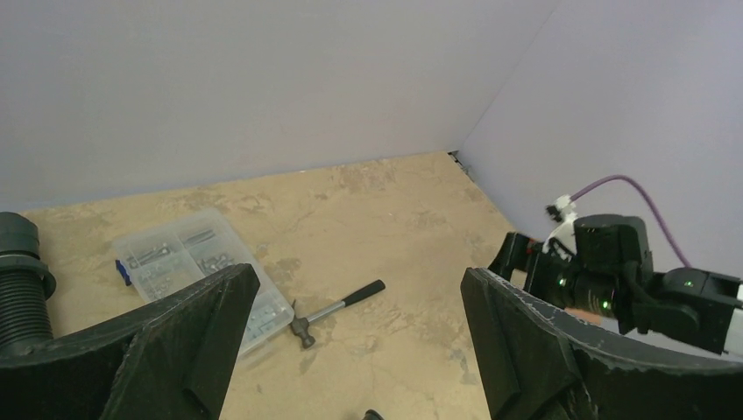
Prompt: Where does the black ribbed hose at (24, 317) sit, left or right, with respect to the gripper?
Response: left

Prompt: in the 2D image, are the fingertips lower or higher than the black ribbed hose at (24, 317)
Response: higher

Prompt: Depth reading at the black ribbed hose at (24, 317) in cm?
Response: 36.5 cm

